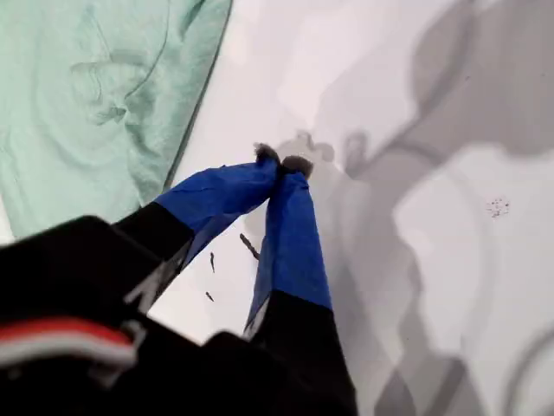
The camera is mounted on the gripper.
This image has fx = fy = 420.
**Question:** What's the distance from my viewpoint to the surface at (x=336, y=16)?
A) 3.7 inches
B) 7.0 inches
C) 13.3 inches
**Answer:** B)

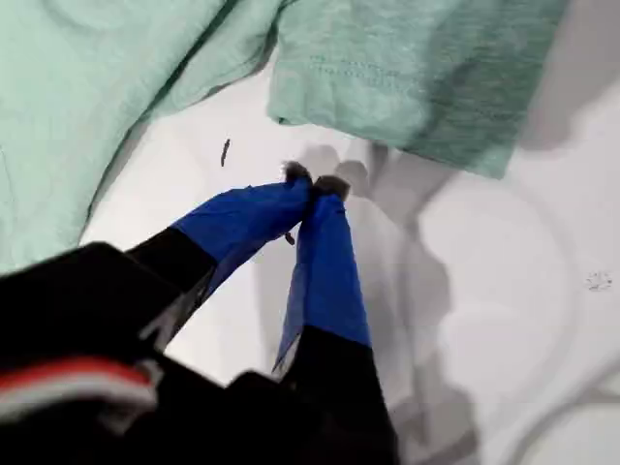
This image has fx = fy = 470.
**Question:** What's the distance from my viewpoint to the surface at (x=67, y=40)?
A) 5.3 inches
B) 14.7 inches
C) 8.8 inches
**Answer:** C)

